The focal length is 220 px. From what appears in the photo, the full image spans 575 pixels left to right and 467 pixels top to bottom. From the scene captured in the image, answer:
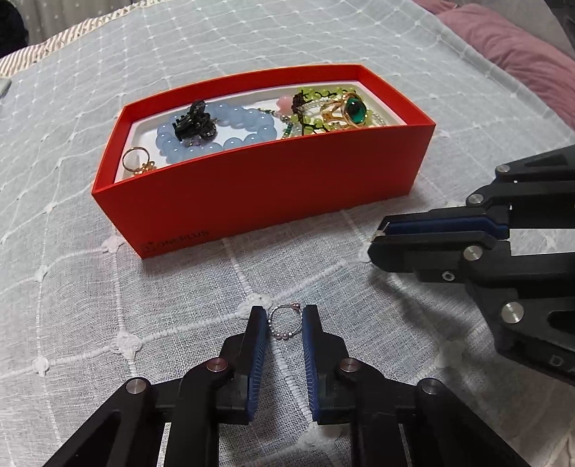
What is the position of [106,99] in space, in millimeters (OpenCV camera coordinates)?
(-276, -216, 286)

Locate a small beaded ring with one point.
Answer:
(284,320)

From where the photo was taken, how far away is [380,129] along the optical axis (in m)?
0.11

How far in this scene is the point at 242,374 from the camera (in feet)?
0.24

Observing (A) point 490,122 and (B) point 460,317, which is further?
(A) point 490,122

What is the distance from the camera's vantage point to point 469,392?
3.48 inches

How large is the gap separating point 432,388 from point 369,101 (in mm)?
173

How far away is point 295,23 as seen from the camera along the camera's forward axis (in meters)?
0.46

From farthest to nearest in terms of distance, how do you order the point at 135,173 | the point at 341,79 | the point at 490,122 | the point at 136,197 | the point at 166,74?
the point at 166,74, the point at 490,122, the point at 341,79, the point at 135,173, the point at 136,197

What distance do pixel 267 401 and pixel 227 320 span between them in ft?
0.14

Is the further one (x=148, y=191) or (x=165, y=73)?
(x=165, y=73)

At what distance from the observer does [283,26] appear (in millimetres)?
456

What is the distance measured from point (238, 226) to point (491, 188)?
12.9 cm

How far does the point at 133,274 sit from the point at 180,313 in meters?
0.04

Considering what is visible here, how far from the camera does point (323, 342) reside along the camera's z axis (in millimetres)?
91

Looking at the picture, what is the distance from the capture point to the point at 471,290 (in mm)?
70

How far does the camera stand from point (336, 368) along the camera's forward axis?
76 millimetres

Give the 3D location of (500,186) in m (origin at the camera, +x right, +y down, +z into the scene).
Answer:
(0.095, -0.024, 0.087)
